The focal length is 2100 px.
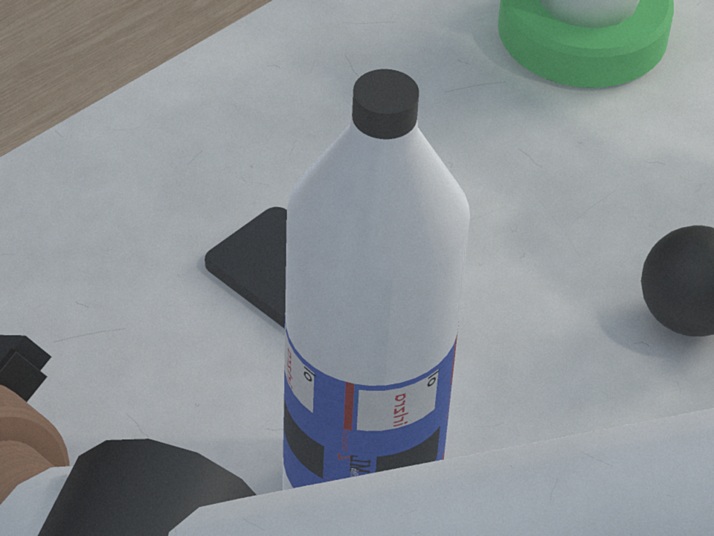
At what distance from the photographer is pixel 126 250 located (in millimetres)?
1300

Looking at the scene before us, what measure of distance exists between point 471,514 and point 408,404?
252 mm

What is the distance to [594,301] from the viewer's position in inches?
50.60

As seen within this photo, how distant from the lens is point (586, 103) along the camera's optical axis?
1406 mm

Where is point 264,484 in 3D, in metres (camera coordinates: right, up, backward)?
(-0.052, -0.122, -1.182)

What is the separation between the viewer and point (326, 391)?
104.7 centimetres

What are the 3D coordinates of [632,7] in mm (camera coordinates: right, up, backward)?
(185, 175, -1409)

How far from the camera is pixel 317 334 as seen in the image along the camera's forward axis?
3.348 ft

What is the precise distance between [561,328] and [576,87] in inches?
8.57

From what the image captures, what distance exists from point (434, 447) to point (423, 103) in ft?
1.19

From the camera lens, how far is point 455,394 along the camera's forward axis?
4.041 feet

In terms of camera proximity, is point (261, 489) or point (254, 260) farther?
point (254, 260)

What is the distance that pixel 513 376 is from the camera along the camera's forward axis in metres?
1.24

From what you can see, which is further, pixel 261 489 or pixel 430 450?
pixel 261 489

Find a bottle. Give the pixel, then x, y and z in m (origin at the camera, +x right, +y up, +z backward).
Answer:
(372, 295), at (0.007, -0.013, -0.985)

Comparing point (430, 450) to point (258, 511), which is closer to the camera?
point (258, 511)

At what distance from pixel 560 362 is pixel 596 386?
0.03 metres

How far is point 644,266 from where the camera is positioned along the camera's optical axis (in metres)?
1.25
